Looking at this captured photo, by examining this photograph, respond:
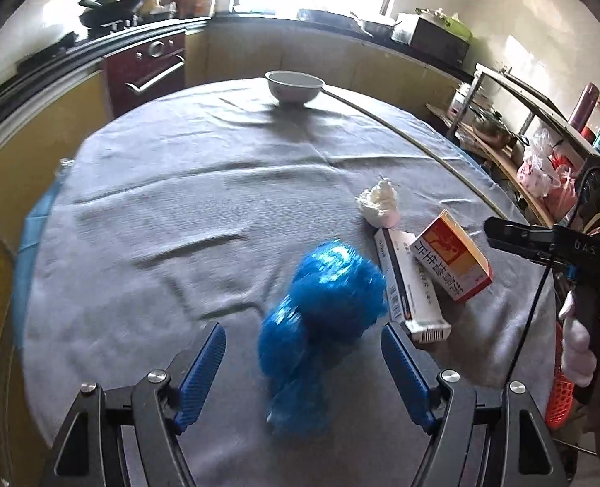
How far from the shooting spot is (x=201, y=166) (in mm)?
294

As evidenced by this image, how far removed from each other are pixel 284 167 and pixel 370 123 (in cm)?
27.1

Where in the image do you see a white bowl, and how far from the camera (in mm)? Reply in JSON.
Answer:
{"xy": [294, 86], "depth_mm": 401}

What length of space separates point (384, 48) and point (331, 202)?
1.416 metres

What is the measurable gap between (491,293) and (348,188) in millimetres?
231

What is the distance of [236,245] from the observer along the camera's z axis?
23.0 centimetres

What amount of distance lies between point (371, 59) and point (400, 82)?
9.10 inches

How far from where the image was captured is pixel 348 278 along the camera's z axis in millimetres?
150

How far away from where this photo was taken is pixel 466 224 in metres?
0.326

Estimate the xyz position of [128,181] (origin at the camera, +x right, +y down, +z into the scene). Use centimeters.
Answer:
(-21.5, -8.2, 26.0)

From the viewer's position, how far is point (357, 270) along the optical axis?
0.155 metres

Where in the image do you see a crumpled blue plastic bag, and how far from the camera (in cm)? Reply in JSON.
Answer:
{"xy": [323, 310], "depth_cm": 14.6}

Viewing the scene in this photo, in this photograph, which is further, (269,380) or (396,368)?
(269,380)

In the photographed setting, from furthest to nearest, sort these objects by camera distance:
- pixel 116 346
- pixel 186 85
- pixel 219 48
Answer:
pixel 219 48 > pixel 186 85 > pixel 116 346

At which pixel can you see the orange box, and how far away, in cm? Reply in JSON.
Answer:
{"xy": [451, 260], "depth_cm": 20.5}

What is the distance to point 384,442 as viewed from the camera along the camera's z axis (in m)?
0.141

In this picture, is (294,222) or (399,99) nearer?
(294,222)

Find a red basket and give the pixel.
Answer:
[558,401]

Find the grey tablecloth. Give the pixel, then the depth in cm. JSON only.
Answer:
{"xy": [177, 222], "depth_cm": 23.4}

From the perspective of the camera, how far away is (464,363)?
0.190m

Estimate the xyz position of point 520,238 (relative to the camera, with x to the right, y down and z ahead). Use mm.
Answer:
(177, -8, 148)

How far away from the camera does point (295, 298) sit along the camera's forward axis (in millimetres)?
157
